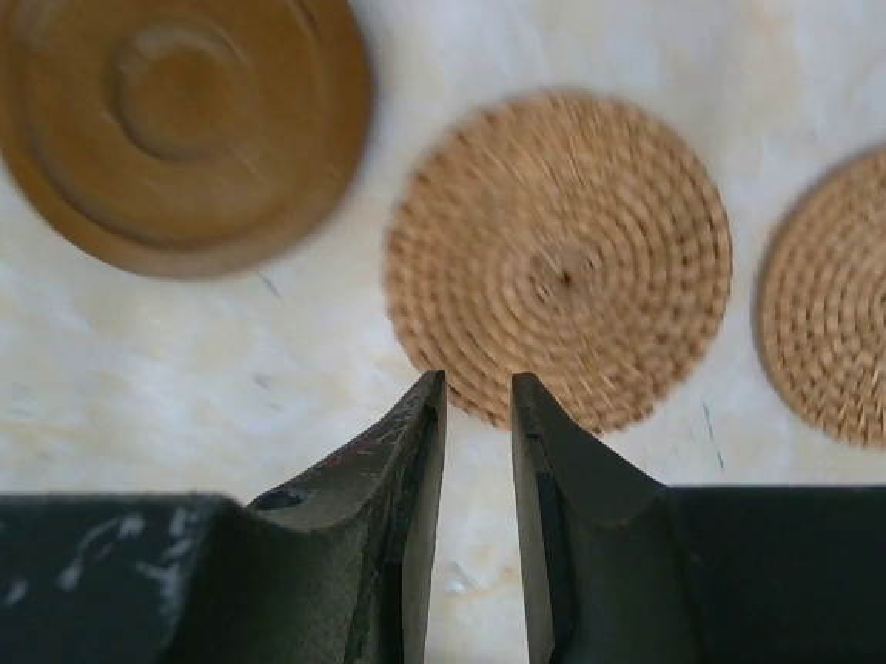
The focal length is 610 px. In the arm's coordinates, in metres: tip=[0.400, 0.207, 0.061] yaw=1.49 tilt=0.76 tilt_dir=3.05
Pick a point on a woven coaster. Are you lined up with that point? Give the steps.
Woven coaster: at (560, 248)
Spot straight below the gripper: (477, 349)
Offset right in the picture ≈ 0.024 m
Offset up in the picture ≈ 0.032 m
Picture right, in the arm's axes = (cos(yaw), sin(yaw)) = (cos(1.49), sin(1.49)) = (0.081, 0.997)
Picture up, in the arm's axes = (-sin(yaw), cos(yaw)) = (-0.997, 0.081)
Move = offset right × picture right + offset up × picture up = 0.024 × (0.081, 0.997) + 0.032 × (-0.997, 0.081) = (-0.030, 0.027) m
Target = tip + move = (0.400, 0.207) + (-0.030, 0.027) = (0.370, 0.234) m
Distance to move = √((-0.030)² + 0.027²) = 0.040 m
Lined up (within 0.02 m)? 0.040 ≥ 0.02, so no
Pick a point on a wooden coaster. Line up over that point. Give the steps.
Wooden coaster: at (187, 83)
Spot straight below the gripper: (477, 349)
Offset right in the picture ≈ -0.085 m
Offset up in the picture ≈ 0.078 m
Picture right, in the arm's axes = (cos(yaw), sin(yaw)) = (cos(1.49), sin(1.49)) = (0.081, 0.997)
Picture up, in the arm's axes = (-sin(yaw), cos(yaw)) = (-0.997, 0.081)
Move = offset right × picture right + offset up × picture up = -0.085 × (0.081, 0.997) + 0.078 × (-0.997, 0.081) = (-0.085, -0.078) m
Target = tip + move = (0.400, 0.207) + (-0.085, -0.078) = (0.315, 0.129) m
Distance to move = √((-0.085)² + (-0.078)²) = 0.115 m
Lined up before moving (within 0.02 m)? 0.115 ≥ 0.02, so no
